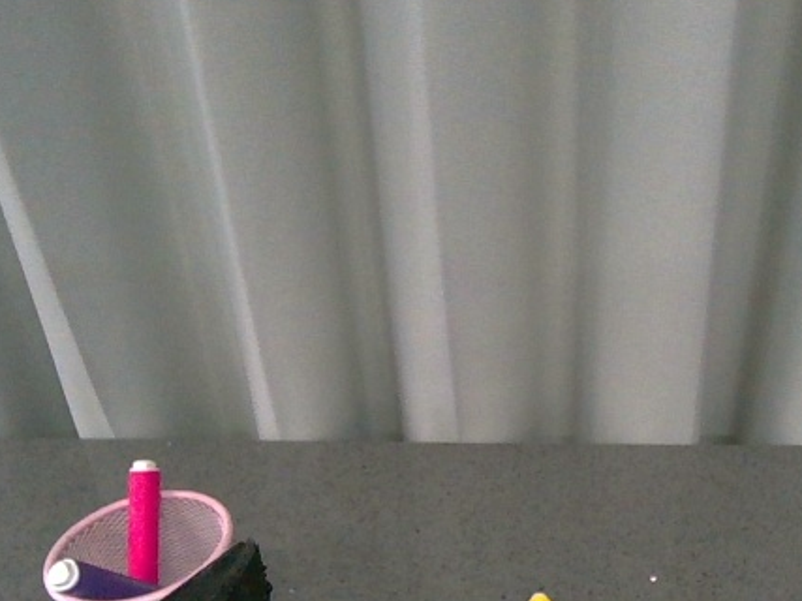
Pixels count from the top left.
Q1. I need to line up with the pink pen. How far sideways in mm?
A1. left: 194 millimeters

Q2. In the direction the gripper is pointing, how far off is the pink pen in mm?
A2. ~238 millimeters

